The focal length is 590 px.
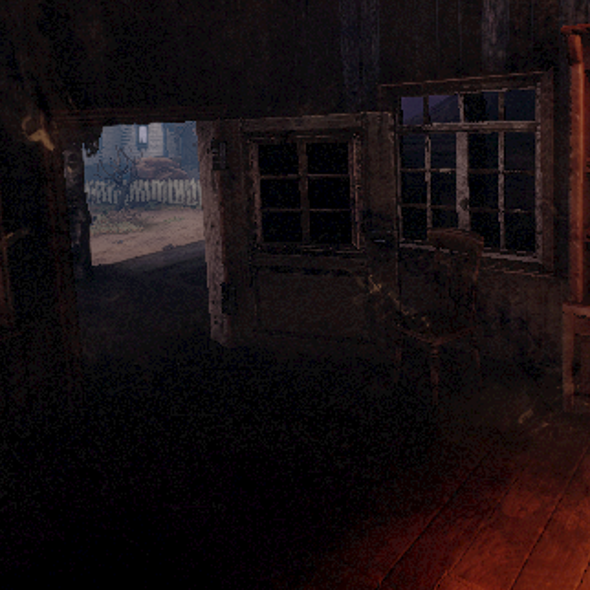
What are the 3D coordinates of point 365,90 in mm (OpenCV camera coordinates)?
(676, -1984, 5379)

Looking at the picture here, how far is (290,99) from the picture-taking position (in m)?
5.98

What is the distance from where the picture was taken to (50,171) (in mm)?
4049

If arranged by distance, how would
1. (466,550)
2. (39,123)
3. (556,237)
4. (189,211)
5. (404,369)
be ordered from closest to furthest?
1. (466,550)
2. (39,123)
3. (556,237)
4. (404,369)
5. (189,211)

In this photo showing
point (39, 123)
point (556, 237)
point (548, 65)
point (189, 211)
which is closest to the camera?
point (39, 123)

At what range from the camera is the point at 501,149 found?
4766 millimetres

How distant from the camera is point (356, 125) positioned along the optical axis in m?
4.72

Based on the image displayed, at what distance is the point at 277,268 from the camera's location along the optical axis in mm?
5415

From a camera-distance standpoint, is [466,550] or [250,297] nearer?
[466,550]

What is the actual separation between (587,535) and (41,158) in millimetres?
4006

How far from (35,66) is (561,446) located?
435 centimetres

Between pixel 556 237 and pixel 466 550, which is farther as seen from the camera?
pixel 556 237

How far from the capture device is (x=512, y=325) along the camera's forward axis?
5120 mm

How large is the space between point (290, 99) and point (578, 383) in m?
3.75

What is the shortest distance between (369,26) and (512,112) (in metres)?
57.3

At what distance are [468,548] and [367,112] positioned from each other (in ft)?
10.2

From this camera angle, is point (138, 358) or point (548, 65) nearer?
point (548, 65)

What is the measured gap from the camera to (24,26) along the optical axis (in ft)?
12.4

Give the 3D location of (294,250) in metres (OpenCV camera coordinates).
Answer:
(-0.01, -0.44, 5.28)

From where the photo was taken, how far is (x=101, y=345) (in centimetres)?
607

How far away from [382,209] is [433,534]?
2.46 metres

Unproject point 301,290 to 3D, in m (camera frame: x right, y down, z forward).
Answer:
(0.05, -0.09, 5.38)

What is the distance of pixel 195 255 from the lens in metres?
9.63
